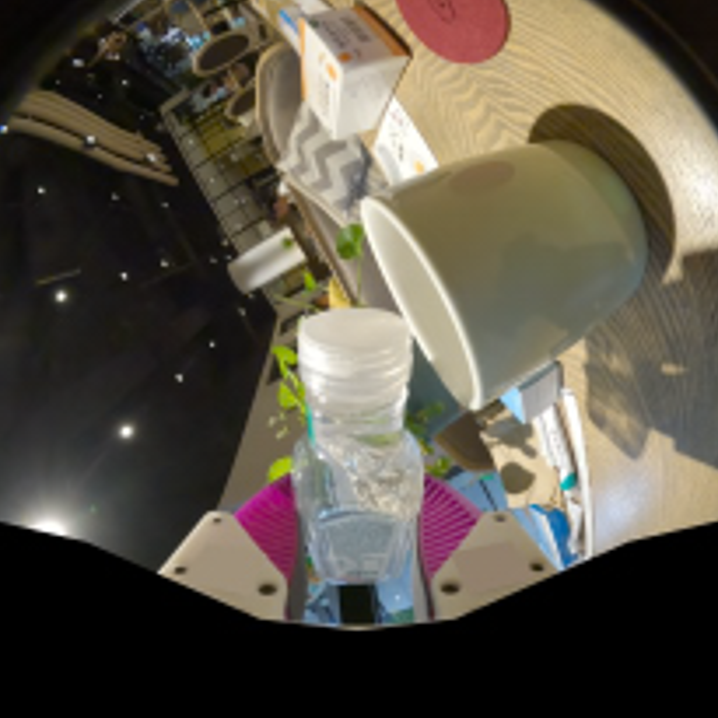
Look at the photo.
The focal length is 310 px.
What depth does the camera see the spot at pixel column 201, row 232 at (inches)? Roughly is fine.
about 203 inches
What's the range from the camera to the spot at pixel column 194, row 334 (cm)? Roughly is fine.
about 385 centimetres
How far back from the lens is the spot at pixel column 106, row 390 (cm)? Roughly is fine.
about 208 centimetres
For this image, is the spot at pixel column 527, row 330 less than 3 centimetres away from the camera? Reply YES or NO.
NO
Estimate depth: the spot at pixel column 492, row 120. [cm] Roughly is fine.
about 12 centimetres
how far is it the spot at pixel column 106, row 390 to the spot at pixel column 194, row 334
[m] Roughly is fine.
about 1.89 metres
